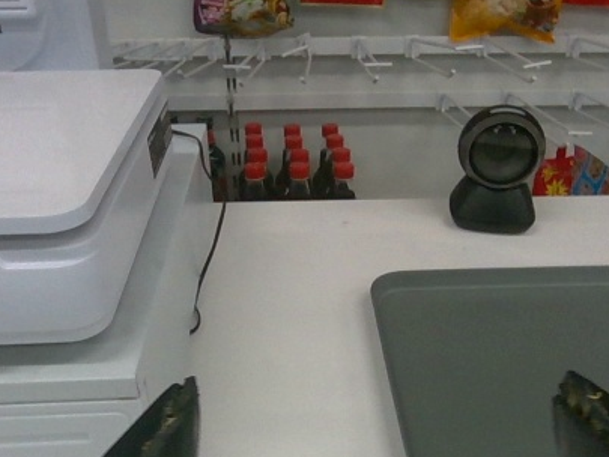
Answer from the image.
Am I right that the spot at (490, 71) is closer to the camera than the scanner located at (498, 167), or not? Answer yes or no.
No

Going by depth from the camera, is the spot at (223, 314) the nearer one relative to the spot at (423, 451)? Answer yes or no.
No

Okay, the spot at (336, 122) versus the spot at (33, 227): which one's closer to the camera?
spot at (33, 227)

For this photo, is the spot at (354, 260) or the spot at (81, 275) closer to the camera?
spot at (81, 275)

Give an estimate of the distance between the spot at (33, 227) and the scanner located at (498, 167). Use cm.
51.0

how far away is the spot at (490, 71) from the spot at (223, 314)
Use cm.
79.8

